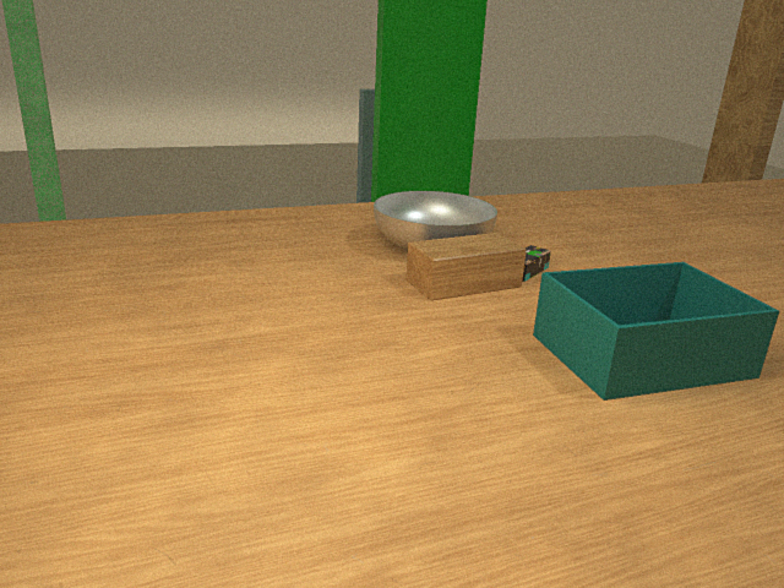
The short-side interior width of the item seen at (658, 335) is 104 millimetres.
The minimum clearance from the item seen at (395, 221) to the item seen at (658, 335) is 169 millimetres.
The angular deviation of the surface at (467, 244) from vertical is 90 deg.
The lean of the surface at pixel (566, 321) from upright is 0 deg.
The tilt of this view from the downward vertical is 67 deg.
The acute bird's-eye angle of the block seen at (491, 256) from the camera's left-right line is 25 deg.
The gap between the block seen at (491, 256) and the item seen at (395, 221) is 15 millimetres.
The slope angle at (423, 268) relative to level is 90 deg.
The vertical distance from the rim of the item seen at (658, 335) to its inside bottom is 58 millimetres.
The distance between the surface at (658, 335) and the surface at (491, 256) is 213 millimetres.
